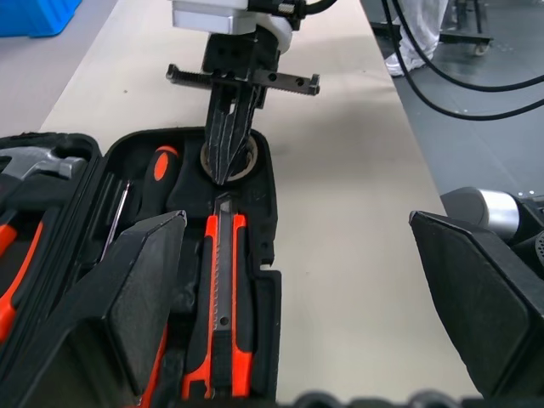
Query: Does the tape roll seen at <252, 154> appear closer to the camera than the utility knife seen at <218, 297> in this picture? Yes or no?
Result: no
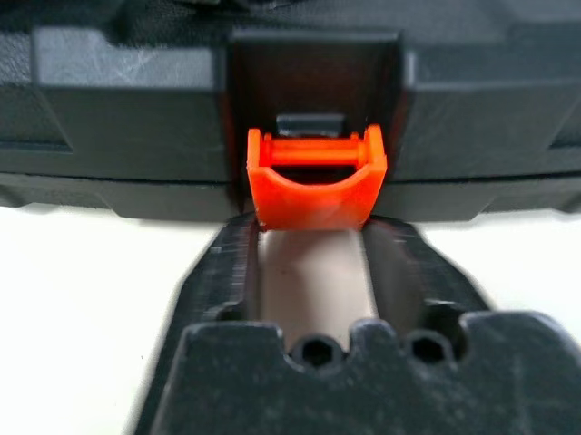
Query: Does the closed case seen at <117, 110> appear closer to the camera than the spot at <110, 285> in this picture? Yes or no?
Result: yes
